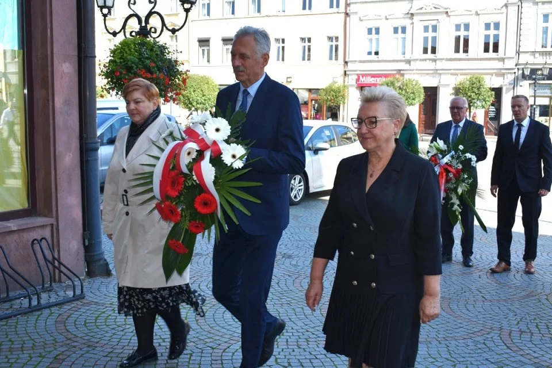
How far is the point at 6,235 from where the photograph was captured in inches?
223

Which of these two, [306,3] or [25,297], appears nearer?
[25,297]

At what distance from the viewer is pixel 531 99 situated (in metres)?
38.9

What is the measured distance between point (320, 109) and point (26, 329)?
129 feet

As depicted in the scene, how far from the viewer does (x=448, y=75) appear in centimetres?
3997

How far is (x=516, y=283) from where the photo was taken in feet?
21.5

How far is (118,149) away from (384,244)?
2.09 m

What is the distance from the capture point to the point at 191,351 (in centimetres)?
448

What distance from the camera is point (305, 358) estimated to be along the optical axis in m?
4.38

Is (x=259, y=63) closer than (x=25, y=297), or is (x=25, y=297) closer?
(x=259, y=63)

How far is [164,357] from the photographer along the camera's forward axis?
4.34 m

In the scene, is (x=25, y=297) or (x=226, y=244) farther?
(x=25, y=297)

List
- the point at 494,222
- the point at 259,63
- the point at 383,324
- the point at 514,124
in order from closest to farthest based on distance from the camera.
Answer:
1. the point at 383,324
2. the point at 259,63
3. the point at 514,124
4. the point at 494,222

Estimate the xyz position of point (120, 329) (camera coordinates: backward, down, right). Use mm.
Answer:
(-4934, 1223, -1306)

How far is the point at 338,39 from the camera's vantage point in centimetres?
4256

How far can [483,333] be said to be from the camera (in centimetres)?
499

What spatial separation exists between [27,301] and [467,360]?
4025mm

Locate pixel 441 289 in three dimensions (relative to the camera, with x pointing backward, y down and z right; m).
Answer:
(-6.26, 1.12, 1.76)

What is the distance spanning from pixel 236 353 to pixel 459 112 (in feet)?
13.9

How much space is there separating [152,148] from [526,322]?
3676 millimetres

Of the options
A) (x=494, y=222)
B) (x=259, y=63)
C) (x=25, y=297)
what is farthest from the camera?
(x=494, y=222)

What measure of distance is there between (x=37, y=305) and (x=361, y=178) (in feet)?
12.0

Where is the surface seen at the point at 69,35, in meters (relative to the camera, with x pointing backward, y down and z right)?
(-6.06, -1.53, -2.13)
